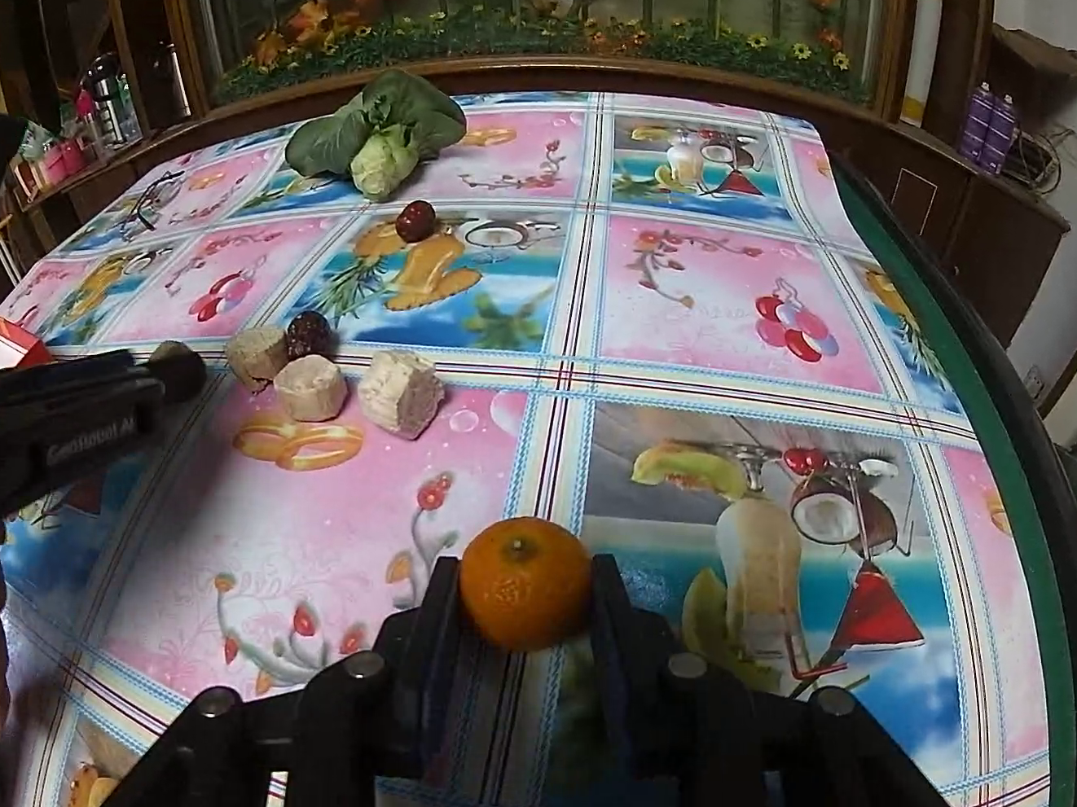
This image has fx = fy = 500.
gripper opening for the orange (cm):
2.7
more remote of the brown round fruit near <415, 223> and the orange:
brown round fruit
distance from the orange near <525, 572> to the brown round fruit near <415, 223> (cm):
20.4
